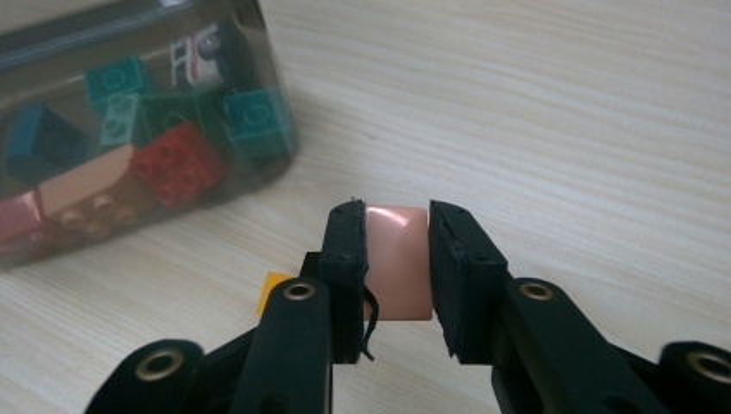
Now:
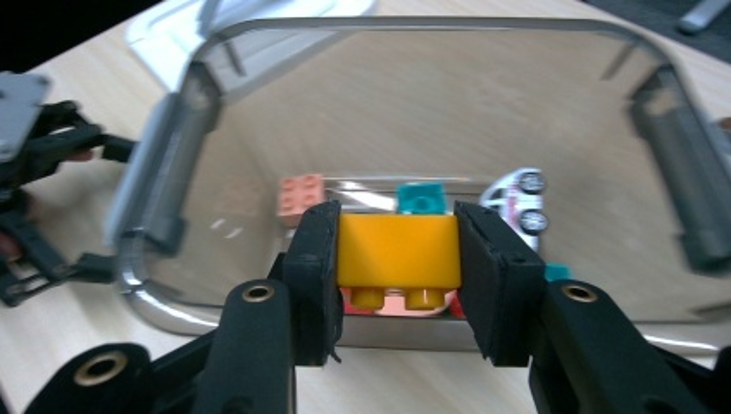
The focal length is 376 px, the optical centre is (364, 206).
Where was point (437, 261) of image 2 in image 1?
moved
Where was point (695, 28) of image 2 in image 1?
out of view
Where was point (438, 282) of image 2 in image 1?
moved
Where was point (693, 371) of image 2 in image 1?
on the gripper
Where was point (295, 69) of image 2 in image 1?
out of view
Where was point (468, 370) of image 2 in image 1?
[207, 231]
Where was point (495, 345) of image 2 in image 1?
on the gripper
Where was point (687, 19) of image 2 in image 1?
out of view
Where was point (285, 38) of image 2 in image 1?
out of view
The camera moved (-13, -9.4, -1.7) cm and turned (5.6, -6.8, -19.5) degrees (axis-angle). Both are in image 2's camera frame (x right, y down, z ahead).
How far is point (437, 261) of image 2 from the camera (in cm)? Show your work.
Same point in image 1: it moved, so can't triangulate
Depth by eye ≈ 9.3 cm
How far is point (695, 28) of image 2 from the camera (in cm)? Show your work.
Same point in image 1: out of view, so can't triangulate
Depth by eye ≈ 130.2 cm
